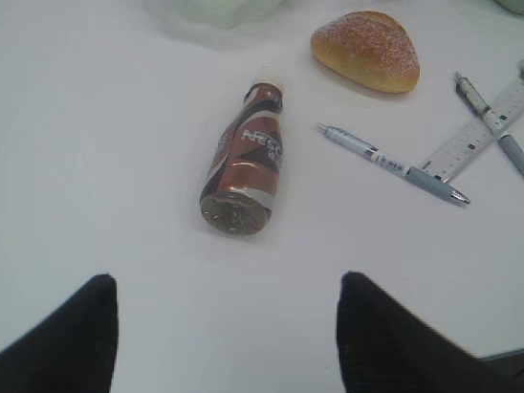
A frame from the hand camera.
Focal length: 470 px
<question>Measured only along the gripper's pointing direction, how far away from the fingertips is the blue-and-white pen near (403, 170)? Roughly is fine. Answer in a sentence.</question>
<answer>The remaining forward travel before the fingers are even with the blue-and-white pen near (403, 170) is 300 millimeters.</answer>
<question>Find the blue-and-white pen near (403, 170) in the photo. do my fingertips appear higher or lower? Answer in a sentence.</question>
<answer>The fingertips are lower in the photo.</answer>
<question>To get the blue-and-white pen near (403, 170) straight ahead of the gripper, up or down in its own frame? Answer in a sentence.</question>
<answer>For pointing at the blue-and-white pen near (403, 170), the required vertical shift in the end effector's frame is down.</answer>
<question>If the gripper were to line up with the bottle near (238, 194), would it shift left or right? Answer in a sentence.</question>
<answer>With the gripper as reference, the bottle sits to the right.</answer>
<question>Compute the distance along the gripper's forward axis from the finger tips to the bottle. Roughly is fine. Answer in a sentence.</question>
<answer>The forward offset of the bottle from the gripper's fingertips along the gripper's pointing direction is 224 millimeters.</answer>
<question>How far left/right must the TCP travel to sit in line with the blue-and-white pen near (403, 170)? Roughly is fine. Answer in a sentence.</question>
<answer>The TCP must translate sideways to align with the blue-and-white pen near (403, 170), by 162 millimeters to the right.</answer>
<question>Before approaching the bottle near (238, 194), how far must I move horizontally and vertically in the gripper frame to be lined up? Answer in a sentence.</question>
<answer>The sideways and vertical offset from the gripper's axis to the bottle near (238, 194) is 11 millimeters to the right and 61 millimeters down.</answer>
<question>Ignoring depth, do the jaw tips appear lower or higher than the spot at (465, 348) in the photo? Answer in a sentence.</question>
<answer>The jaw tips are higher in the photo.</answer>
